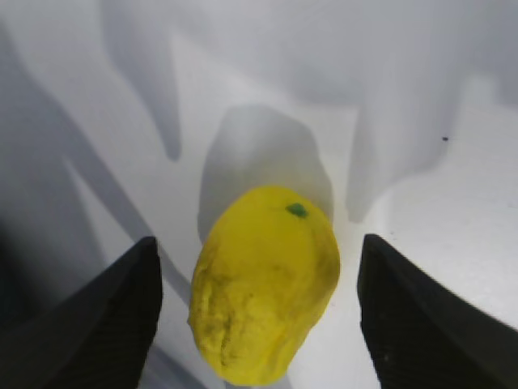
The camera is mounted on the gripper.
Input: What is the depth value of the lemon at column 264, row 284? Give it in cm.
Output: 11.8 centimetres
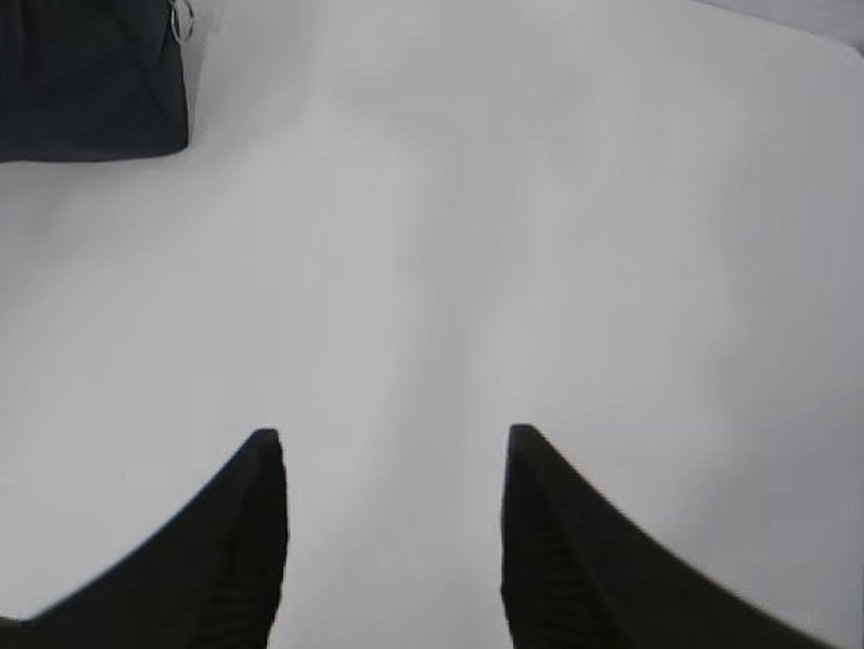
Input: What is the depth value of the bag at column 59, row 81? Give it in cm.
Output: 40.5 centimetres
